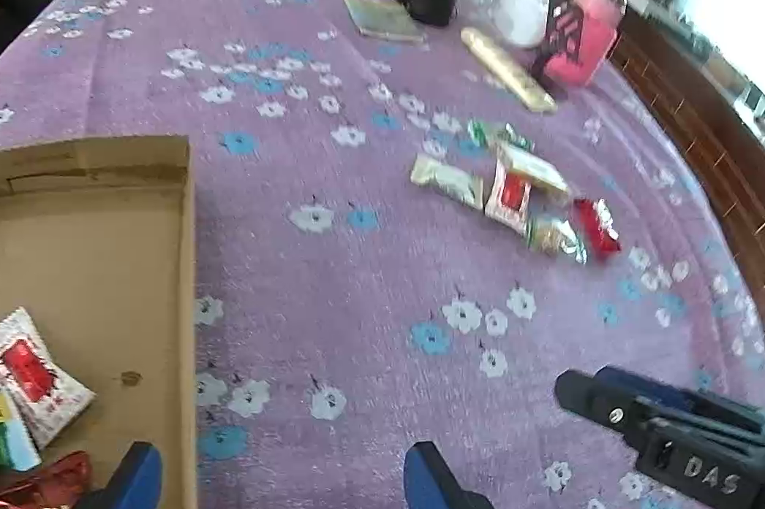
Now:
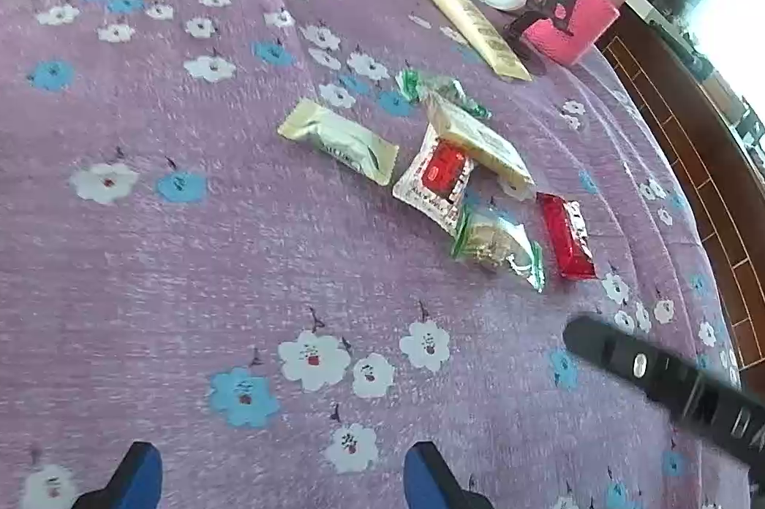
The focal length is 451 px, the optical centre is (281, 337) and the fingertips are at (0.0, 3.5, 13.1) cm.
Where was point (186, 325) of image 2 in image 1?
[389, 299]
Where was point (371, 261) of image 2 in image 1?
[480, 255]
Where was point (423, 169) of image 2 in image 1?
[500, 194]
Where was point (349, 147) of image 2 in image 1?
[455, 185]
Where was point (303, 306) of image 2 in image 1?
[450, 284]
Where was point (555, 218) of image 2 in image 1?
[588, 215]
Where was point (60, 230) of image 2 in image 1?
[294, 249]
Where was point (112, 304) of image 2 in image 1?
[342, 291]
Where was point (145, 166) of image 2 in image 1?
[335, 207]
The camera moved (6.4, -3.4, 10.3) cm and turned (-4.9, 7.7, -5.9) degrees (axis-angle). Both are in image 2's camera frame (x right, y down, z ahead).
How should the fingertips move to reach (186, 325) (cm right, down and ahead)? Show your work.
Match in image 1: (389, 299)
Lens distortion: small
Corrected for the turn = (389, 299) rotated by (4.9, -7.7, 5.9) degrees = (333, 269)
Parallax in x = 333 - 186 = 147 px
Pixels from centre = 333 - 281 = 52 px
Depth = (focal length * move right - pixels from centre * move ahead) / parallax = (451 * 6.4 - 52 * 10.3) / 147 = (2886.4 - 535.6) / 147 = 2350.8 / 147 = 16.0 cm
Right of the camera = (x - centre x) * depth / focal length = (186 - 281) * 16.0 / 451 = -3.4 cm
Down from the camera = (y - centre y) * depth / focal length = (325 - 337) * 16.0 / 451 = -0.4 cm
From the fingertips = (right, down, depth) - fingertips = (-3.4, -0.4, 16.0) - (0.0, 3.5, 13.1) = (-3.4, -3.9, 2.9) cm
Between the fingers? no
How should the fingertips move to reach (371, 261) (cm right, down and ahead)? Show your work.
Match in image 1: (480, 255)
Lens distortion: too large to triangulate
Depth ~ 18.7 cm
Right of the camera = (x - centre x) * depth / focal length = (371 - 281) * 18.7 / 451 = 3.7 cm
Down from the camera = (y - centre y) * depth / focal length = (261 - 337) * 18.7 / 451 = -3.2 cm
From the fingertips = (right, down, depth) - fingertips = (3.7, -3.2, 18.7) - (0.0, 3.5, 13.1) = (3.7, -6.7, 5.6) cm
Between the fingers? no
